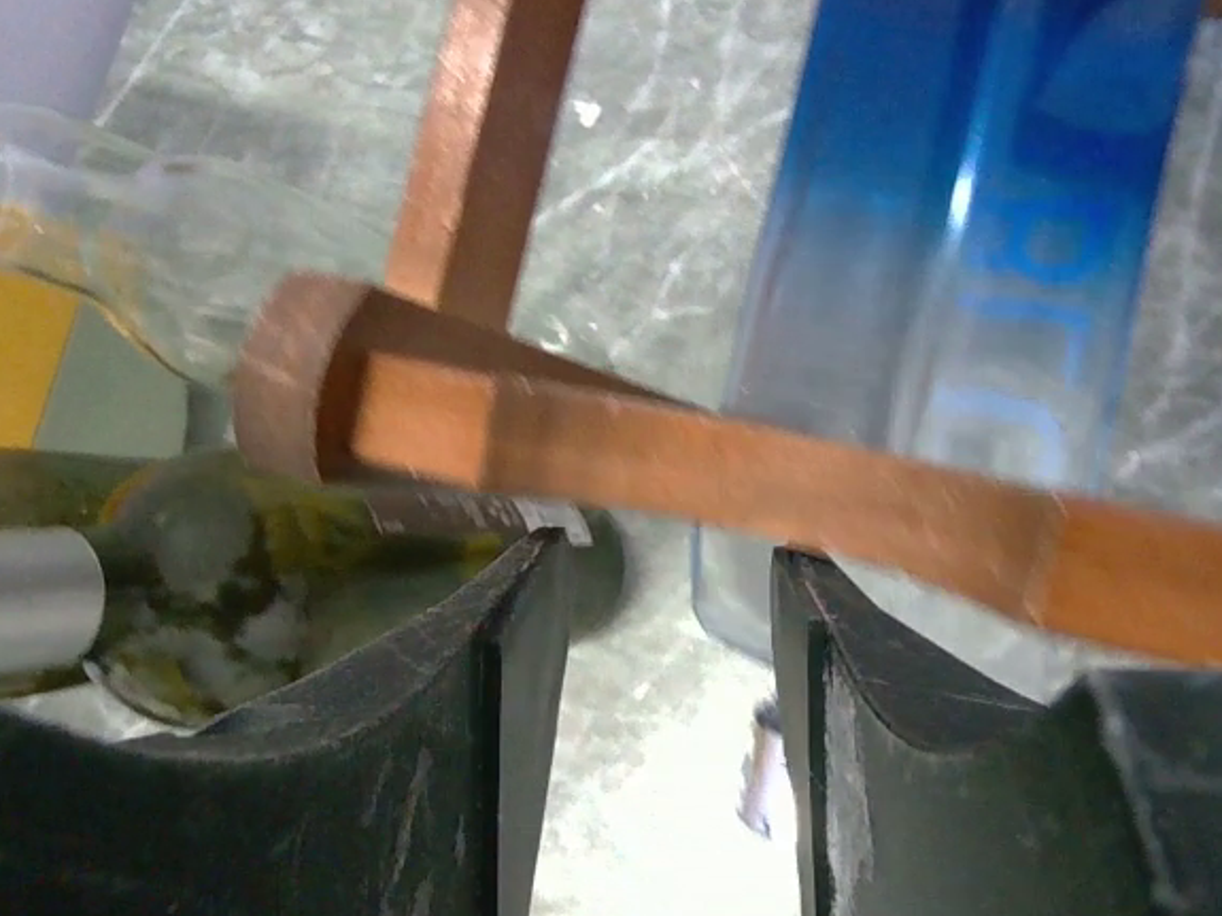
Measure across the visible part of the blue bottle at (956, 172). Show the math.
Actual size ~ 7.5 cm
Opposite edges: (786, 136), (1150, 214)
Size in the image = sqrt((1150 - 786)**2 + (214 - 136)**2) = 372 px
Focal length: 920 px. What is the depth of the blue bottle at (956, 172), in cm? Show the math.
Distance from the camera = focal length * actual size / size in the image = 920 * 7.5 / 372 = 18.5 cm
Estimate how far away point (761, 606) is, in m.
0.196
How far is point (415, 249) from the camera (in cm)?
14.5
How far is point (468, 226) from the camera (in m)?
0.147
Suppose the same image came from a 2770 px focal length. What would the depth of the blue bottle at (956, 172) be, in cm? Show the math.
Distance from the camera = focal length * actual size / size in the image = 2770 * 7.5 / 372 = 55.8 cm
